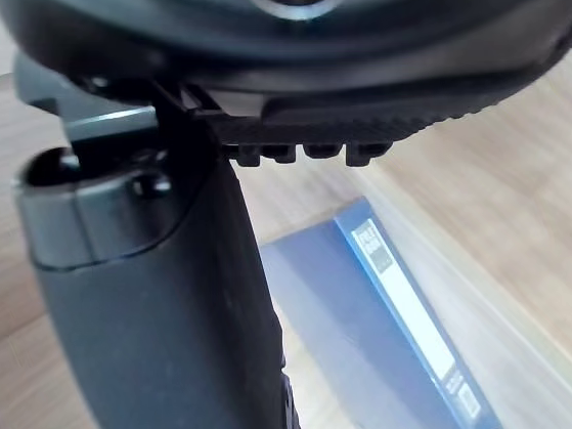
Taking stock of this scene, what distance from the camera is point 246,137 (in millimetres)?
76

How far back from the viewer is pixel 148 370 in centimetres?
5.0

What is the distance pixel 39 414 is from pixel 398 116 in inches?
19.79

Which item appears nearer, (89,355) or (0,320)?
(89,355)

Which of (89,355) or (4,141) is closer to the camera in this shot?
(89,355)

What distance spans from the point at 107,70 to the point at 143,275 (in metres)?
0.031

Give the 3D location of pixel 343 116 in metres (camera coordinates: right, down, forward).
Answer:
(0.011, -0.019, 0.061)

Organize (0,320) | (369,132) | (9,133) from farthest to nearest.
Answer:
1. (0,320)
2. (9,133)
3. (369,132)

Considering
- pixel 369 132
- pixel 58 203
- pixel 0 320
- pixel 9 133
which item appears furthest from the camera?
pixel 0 320

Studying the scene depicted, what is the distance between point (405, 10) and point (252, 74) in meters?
0.022

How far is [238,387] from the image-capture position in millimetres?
59

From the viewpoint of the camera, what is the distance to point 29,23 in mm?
41

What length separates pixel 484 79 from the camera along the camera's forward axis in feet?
0.166

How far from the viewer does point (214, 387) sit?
5.5 centimetres

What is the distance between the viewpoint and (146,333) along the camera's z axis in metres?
0.049

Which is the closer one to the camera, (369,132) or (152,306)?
(152,306)

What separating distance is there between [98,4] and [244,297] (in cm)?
5.3

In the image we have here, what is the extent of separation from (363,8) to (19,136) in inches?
11.17

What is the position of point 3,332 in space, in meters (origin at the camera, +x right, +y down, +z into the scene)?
(-0.361, 0.150, 0.376)

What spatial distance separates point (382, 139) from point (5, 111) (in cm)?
25.9

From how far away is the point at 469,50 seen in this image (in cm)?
4.5

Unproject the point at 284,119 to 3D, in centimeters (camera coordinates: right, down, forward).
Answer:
(0.0, -1.9, 6.4)

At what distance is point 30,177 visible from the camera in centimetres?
4.6
